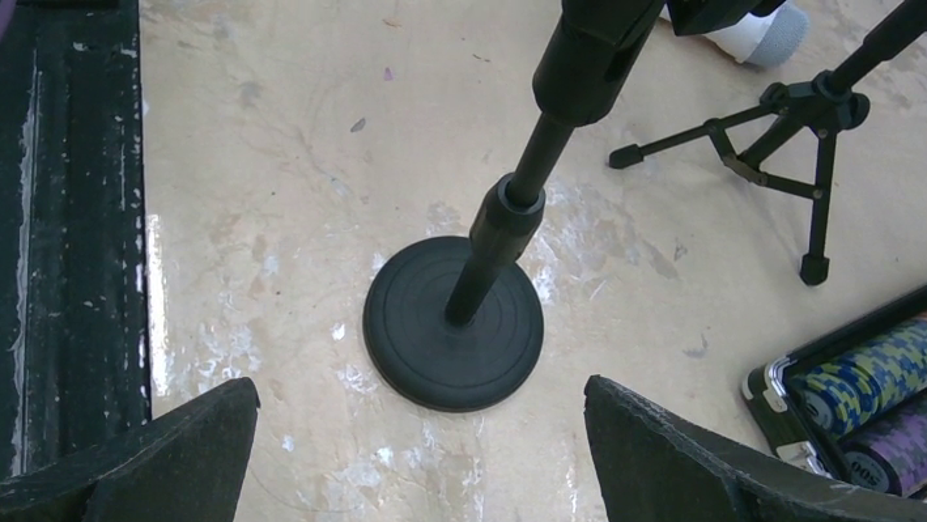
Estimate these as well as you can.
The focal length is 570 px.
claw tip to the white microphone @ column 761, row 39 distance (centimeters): 44.7
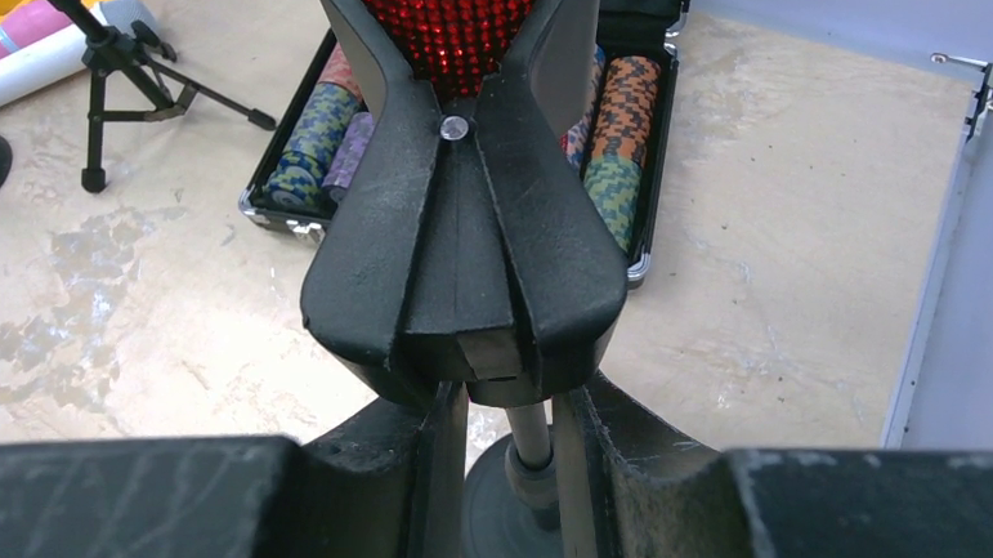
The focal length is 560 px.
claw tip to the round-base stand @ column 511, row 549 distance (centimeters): 21.0
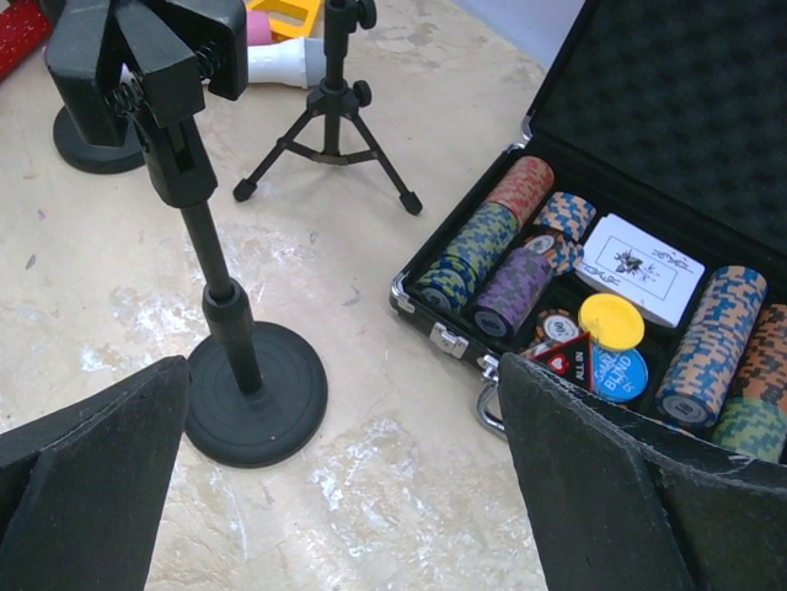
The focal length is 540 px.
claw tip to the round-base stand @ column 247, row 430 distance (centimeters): 23.7
